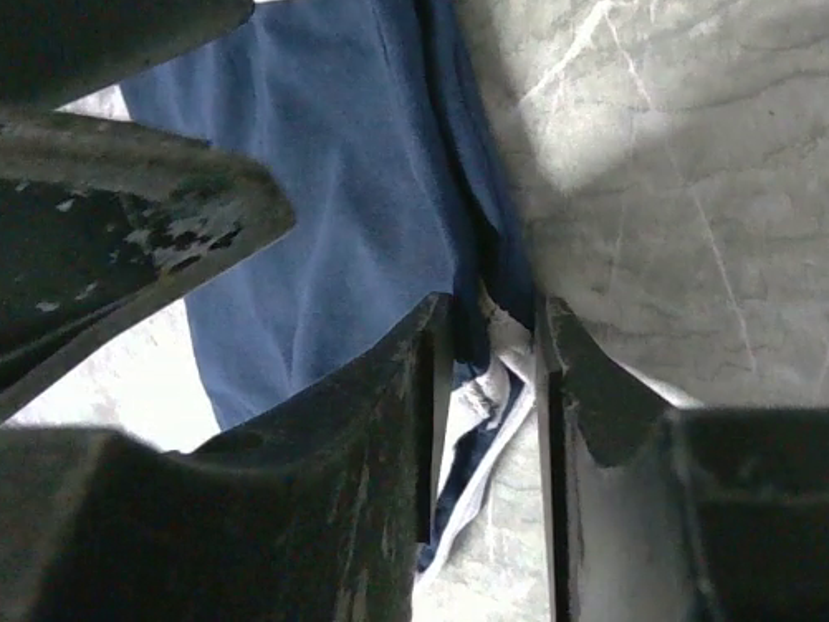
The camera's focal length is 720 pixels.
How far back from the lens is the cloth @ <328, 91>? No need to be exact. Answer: 6 inches
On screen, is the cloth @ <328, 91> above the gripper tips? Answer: yes
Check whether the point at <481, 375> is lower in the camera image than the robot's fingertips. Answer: yes
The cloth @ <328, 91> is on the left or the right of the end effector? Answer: left
